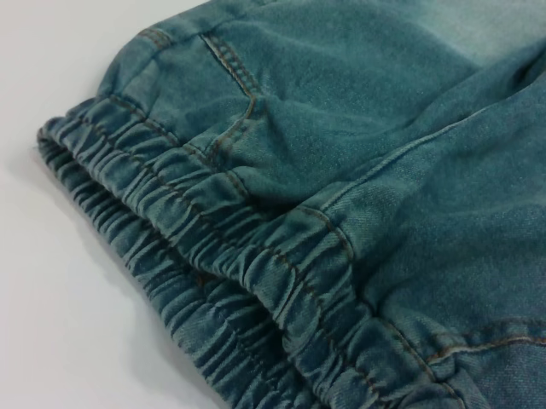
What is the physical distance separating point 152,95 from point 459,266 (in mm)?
172

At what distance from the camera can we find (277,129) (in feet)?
0.862

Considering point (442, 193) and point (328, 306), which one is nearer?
point (328, 306)

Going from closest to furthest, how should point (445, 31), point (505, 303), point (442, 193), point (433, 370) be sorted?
point (433, 370) < point (505, 303) < point (442, 193) < point (445, 31)

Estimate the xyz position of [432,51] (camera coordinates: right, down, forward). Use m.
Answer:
(0.110, -0.103, 0.348)

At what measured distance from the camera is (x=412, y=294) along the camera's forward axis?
226mm

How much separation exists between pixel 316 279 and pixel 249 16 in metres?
0.200

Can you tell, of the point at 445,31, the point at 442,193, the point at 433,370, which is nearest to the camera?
the point at 433,370

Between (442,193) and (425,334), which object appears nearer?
(425,334)

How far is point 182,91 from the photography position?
11.00 inches

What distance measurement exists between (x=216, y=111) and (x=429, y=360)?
6.25 inches

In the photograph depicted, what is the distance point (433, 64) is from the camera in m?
0.339

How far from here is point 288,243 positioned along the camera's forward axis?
0.710ft

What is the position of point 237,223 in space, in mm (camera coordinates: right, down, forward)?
(-13, 7, 225)

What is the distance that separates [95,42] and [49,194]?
0.376 feet

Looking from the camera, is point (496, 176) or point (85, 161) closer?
point (85, 161)

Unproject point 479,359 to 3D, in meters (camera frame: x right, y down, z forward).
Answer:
(0.084, 0.061, 0.209)

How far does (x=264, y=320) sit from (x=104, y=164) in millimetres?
100

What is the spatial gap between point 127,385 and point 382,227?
12.6cm

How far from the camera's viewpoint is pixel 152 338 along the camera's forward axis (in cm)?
20.9

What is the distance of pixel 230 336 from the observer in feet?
0.671

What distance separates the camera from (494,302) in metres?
0.227

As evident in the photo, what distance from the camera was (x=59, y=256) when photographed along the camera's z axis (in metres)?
0.224
